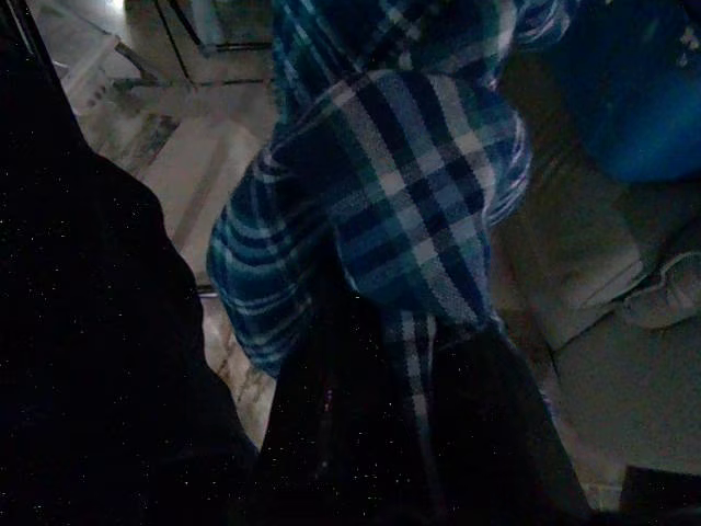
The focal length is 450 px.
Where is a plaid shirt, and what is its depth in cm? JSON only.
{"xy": [388, 170], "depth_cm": 6.0}
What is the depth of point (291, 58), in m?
0.080
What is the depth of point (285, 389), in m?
0.062
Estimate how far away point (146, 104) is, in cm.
103.9
